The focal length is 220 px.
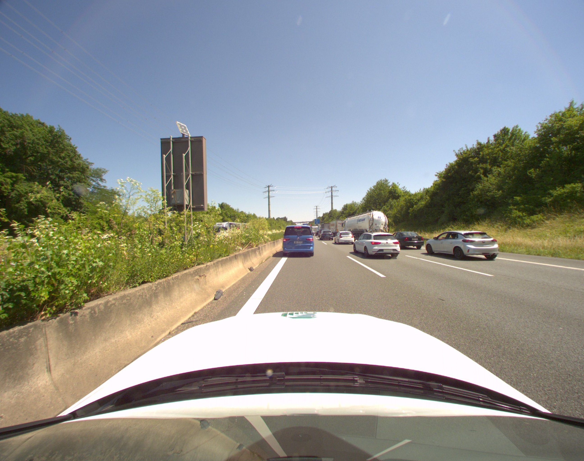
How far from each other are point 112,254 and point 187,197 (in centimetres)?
367

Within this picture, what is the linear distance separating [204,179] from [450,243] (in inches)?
486

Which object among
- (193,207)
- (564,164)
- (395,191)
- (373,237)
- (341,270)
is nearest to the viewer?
(193,207)

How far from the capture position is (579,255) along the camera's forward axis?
1056 cm

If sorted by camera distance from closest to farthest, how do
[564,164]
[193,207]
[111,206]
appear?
[111,206]
[193,207]
[564,164]

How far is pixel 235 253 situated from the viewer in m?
7.49

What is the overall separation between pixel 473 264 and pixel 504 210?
1871 cm

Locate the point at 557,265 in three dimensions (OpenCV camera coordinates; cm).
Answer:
(1030, 141, 860)

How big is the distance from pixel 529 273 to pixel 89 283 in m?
11.2

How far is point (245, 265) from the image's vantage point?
8.06 meters

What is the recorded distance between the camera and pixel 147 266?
3.29m

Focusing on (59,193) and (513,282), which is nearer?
(59,193)

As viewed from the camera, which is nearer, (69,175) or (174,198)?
(174,198)

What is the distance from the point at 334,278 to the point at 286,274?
167 centimetres

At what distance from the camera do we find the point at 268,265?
9685 mm

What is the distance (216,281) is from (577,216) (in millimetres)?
24570

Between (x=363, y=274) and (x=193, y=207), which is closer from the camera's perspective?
(x=193, y=207)

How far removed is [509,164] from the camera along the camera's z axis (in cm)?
2441

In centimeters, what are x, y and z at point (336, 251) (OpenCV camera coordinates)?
(301, 163, 1650)

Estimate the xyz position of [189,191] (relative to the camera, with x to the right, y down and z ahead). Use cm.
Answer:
(-298, -105, 613)

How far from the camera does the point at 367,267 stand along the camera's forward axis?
8889mm

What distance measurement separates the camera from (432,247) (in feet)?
43.7

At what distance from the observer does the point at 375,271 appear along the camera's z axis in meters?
8.01
